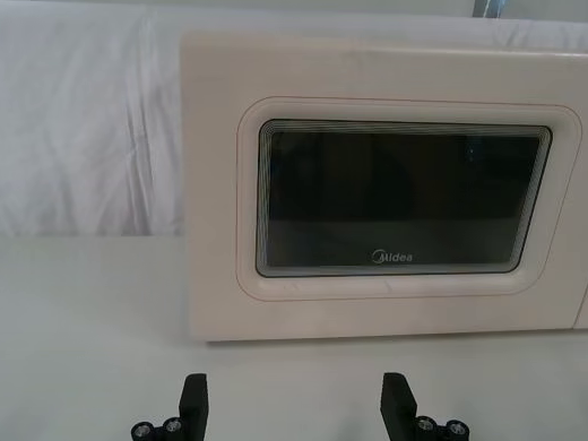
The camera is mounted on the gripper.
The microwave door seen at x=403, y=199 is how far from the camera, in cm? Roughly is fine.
Roughly 35 cm.
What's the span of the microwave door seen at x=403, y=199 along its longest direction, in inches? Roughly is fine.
Roughly 9 in.
